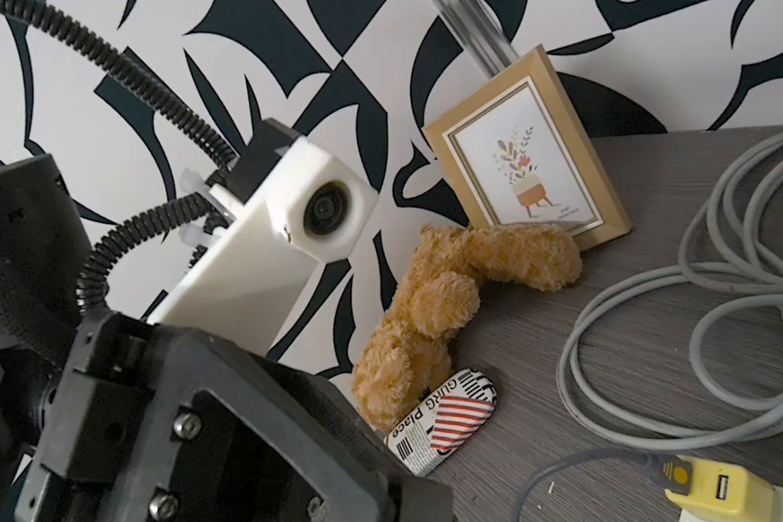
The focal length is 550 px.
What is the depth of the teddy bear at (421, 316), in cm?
56.4
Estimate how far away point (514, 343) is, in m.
0.585
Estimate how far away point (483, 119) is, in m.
0.583
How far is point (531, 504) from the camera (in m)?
0.465
